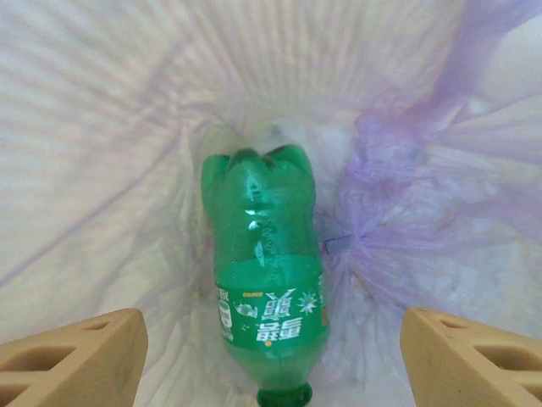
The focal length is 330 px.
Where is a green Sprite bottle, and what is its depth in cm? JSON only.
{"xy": [262, 271], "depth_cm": 15.6}
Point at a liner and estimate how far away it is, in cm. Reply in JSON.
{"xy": [127, 127], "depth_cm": 11.3}
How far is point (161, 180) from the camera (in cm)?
14.4
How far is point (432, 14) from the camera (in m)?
0.102
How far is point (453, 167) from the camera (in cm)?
21.6
